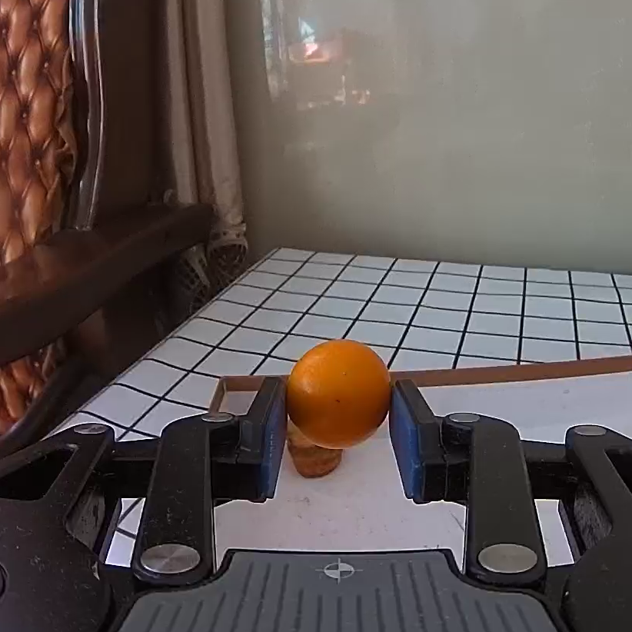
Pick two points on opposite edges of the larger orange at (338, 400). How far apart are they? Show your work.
Actual size ≈ 2.9 cm
Edge pixels: (338, 340), (338, 448)
Size in pixels = 448 - 340 = 108 px
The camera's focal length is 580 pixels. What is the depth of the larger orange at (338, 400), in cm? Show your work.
Distance from the camera = focal length · actual size / size in pixels = 580 · 2.9 / 108 = 15.6 cm
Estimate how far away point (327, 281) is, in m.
0.595
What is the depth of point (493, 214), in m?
0.641
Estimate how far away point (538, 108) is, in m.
0.589
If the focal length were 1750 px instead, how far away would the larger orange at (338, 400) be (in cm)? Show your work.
Distance from the camera = focal length · actual size / size in pixels = 1750 · 2.9 / 108 = 47.0 cm
